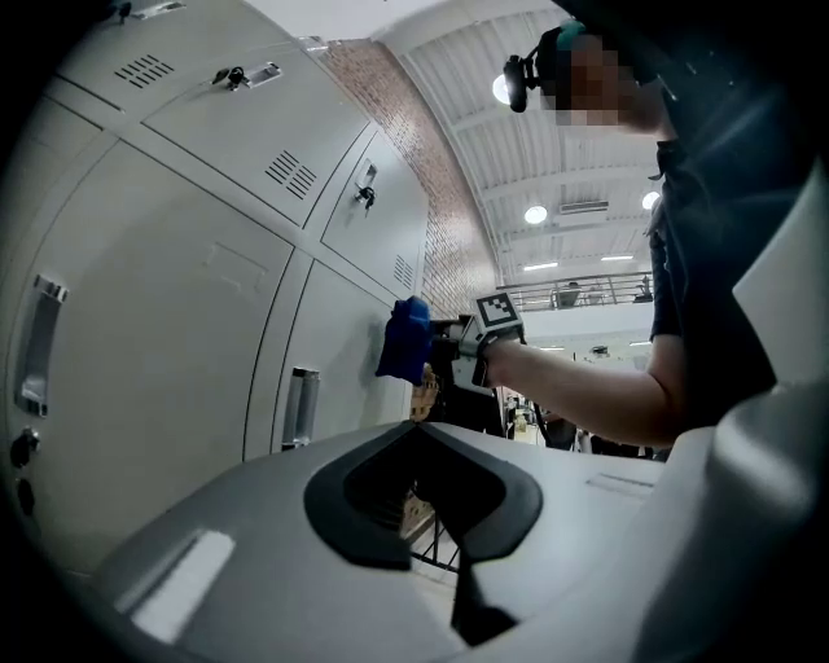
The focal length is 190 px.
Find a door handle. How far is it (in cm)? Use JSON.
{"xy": [298, 405], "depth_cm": 20.7}
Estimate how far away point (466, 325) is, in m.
0.288
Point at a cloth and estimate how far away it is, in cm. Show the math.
Pixel: (406, 339)
Endpoints: (400, 378), (416, 298)
Span in pixels = sqrt((416 - 400)^2 + (378 - 298)^2) = 82 px
Physical span: about 13.9 cm
Depth = focal length * physical span / span in pixels = 190 * 13.9 / 82 = 32.2 cm
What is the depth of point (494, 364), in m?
0.276
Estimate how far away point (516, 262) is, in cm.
509.5
